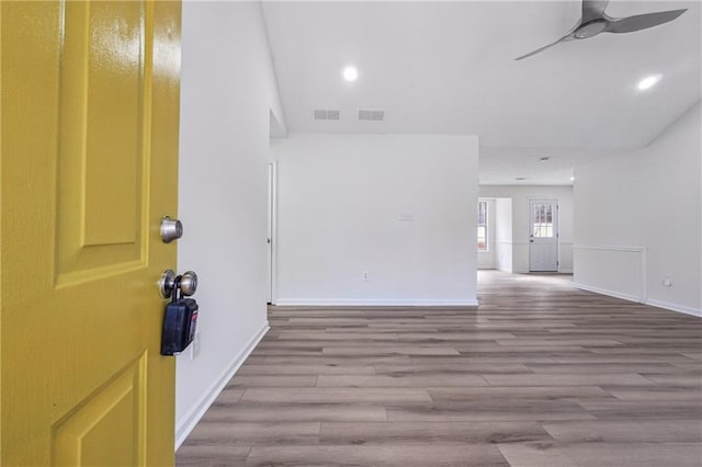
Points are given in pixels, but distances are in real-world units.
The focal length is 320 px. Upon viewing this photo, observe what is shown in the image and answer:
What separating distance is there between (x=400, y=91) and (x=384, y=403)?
10.8 ft

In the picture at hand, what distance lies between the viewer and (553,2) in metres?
2.93

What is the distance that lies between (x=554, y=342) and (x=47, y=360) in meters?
3.55

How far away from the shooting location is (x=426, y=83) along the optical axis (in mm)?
3691

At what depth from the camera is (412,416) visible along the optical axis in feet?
5.81

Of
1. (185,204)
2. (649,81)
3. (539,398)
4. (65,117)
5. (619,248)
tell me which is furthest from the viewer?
(619,248)

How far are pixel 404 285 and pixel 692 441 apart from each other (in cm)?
301

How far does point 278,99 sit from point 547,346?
375 cm

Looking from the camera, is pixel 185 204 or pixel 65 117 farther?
pixel 185 204

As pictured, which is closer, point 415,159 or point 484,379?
point 484,379

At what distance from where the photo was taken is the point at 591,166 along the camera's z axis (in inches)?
228

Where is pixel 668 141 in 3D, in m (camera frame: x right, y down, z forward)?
(4.33, -1.25, 4.38)

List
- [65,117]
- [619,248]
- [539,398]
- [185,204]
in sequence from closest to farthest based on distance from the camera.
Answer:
[65,117], [185,204], [539,398], [619,248]

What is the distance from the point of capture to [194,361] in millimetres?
1676

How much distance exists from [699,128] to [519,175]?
3.38m

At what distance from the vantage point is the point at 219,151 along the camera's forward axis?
6.44ft

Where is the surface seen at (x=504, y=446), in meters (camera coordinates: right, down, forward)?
(0.73, 1.01, 1.53)

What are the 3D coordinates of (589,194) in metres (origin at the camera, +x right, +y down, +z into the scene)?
(4.34, -0.71, 5.84)

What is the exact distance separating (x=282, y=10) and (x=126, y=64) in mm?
3007

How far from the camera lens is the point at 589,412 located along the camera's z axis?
71.7 inches

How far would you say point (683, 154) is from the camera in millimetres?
4188

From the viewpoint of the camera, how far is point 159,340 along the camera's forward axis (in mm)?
697
